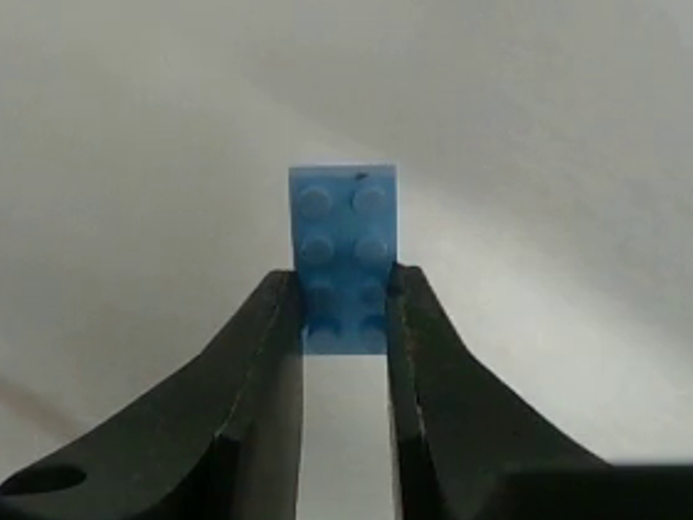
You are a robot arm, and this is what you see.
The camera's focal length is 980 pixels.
Q1. How far away from the viewer does the spot at pixel <644, 363> sit? Measure in cm.
A1. 23.3 centimetres

Q2. What's the camera depth reading for the spot at pixel <94, 333>? Measure in cm.
A2. 25.7 centimetres

Q3. How far into the scene is the spot at pixel <627, 210>, counting from the camera? Measure in cm.
A3. 22.3 centimetres

Q4. What distance separates the spot at pixel <669, 225> from the camera? Measure in cm.
A4. 22.2 centimetres

Q5. Is the spot at pixel <487, 119> in excess of 10 centimetres from the lens? Yes or no?
A5. yes

Q6. Not the pixel distance, the real one: how far is the spot at pixel <94, 333> from the spot at pixel <487, 119>? Measure in cm.
A6. 11.5 centimetres

Q7. How far is the spot at pixel <644, 363> from the spot at pixel <299, 72>? Measure in cm.
A7. 10.7 centimetres

Q8. I'd like to know the distance between the spot at pixel <627, 210> and the spot at pixel <595, 16>. Measure in cm.
A8. 4.5 centimetres

